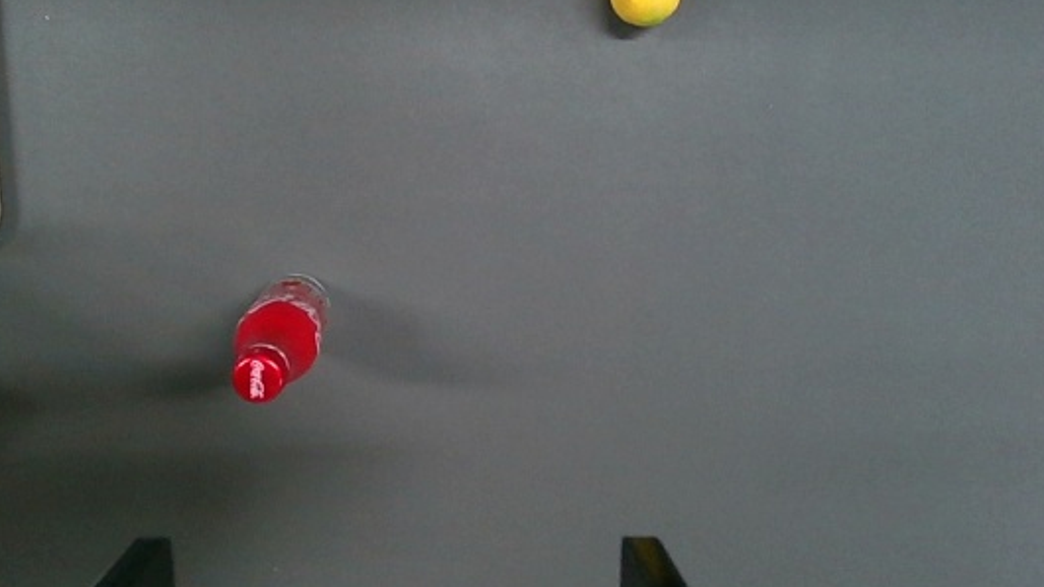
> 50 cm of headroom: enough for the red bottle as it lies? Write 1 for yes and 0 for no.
1
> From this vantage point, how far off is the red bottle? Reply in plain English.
43.1 cm, roughly.
